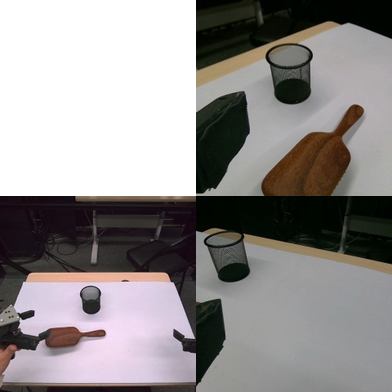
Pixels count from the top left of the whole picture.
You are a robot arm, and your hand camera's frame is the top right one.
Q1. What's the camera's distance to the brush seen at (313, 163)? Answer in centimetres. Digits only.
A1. 24.1

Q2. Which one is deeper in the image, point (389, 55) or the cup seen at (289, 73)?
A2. point (389, 55)

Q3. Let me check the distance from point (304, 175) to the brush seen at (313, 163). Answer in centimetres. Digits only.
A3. 2.1

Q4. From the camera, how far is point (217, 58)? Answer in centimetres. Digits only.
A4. 172.6

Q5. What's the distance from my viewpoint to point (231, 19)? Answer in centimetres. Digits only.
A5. 168.8

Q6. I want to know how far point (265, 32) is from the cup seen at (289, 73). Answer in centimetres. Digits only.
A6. 87.4

